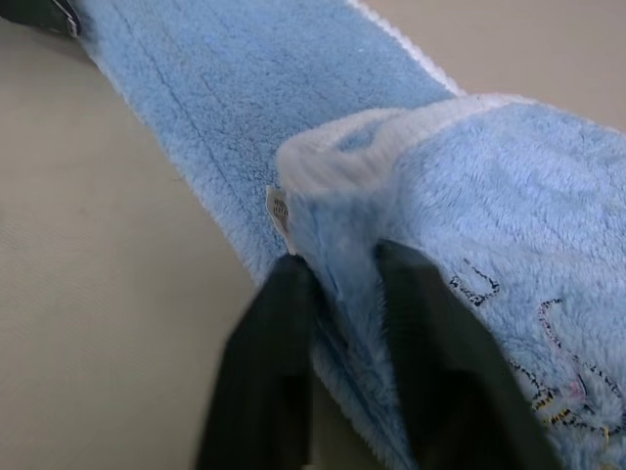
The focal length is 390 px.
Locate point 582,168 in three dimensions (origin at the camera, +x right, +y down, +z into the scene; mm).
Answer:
(84, -20, 118)

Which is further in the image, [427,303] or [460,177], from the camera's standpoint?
[460,177]

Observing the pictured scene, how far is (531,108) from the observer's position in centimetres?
12.9

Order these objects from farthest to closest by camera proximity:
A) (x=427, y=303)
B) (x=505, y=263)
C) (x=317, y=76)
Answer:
(x=317, y=76)
(x=505, y=263)
(x=427, y=303)

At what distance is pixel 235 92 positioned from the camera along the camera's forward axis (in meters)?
0.13

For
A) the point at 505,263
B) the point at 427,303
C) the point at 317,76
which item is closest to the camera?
the point at 427,303

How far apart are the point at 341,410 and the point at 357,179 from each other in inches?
2.12

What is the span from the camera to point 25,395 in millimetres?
87

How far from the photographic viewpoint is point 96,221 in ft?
0.36

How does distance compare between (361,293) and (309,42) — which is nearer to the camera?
(361,293)

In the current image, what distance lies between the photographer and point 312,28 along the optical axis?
152 mm

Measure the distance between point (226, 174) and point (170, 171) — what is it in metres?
0.02

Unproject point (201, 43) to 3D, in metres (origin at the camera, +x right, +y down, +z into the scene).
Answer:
(-0.038, -0.067, 0.135)

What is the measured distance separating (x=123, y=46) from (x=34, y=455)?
12.7 centimetres

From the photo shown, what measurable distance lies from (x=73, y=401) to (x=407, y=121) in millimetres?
114

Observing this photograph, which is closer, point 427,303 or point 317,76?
point 427,303

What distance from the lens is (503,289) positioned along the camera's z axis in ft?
0.30

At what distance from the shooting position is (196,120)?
12.0 centimetres

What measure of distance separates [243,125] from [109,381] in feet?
0.26

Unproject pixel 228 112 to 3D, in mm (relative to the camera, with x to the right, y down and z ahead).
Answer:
(-25, -39, 122)

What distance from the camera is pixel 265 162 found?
0.12 m

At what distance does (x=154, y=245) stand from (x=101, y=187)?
0.090 ft

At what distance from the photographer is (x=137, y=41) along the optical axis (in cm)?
13.6
